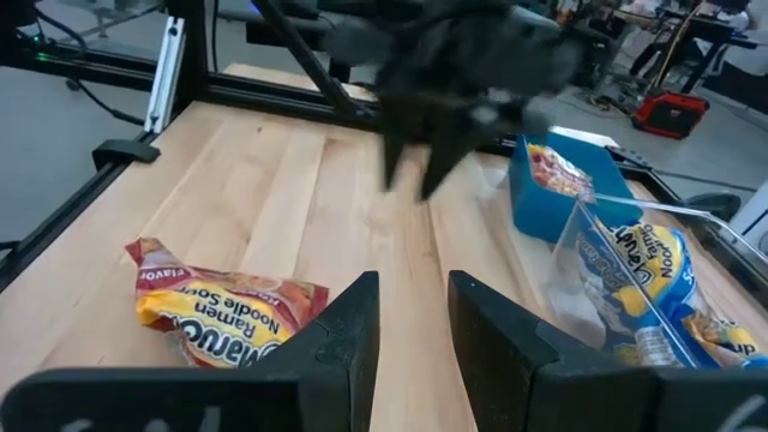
Trimming one side off the image so that the blue-and-yellow noodle packet @ (708, 343) stays in, which side goes, the left or right?
Left.
If the image were rotated 180 degrees, which side of the red-yellow packet @ (233, 312) would the blue-and-yellow noodle packet @ (708, 343) be on, left or right?
Left.
To back off from the red-yellow packet @ (233, 312), should the gripper head right or left in the camera's view?
Right.
